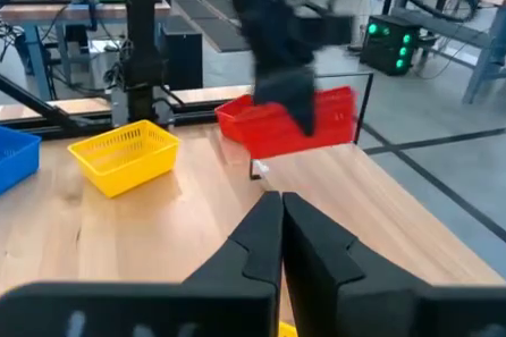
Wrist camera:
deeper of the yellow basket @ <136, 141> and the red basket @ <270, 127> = yellow basket
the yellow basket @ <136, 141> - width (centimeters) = 15.7
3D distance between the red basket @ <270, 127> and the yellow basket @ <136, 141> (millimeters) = 320
